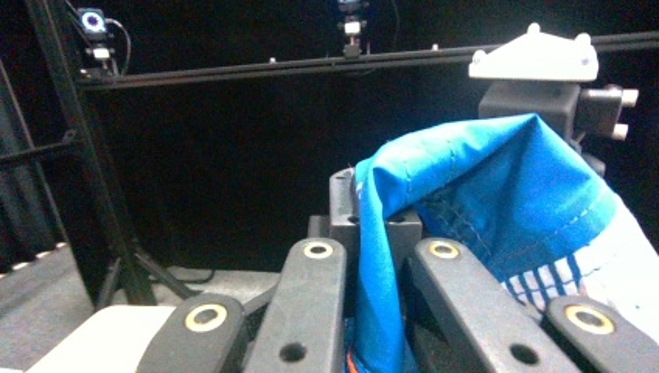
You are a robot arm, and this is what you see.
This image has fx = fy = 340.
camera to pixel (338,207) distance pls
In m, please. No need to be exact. 0.09 meters.
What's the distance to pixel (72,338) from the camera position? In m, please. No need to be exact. 0.51 meters.
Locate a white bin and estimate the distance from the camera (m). I don't see the white bin anywhere in the frame.
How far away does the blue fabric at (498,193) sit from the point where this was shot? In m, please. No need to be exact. 0.10 meters.
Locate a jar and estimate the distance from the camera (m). I don't see a jar.
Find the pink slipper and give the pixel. I can't see the pink slipper here.
